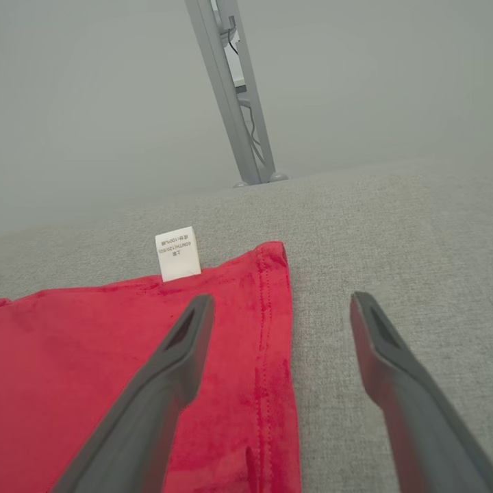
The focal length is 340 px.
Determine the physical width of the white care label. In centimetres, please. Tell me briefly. The white care label: about 2.6 cm.
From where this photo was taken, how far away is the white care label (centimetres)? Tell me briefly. Roughly 21.3 cm from the viewpoint.
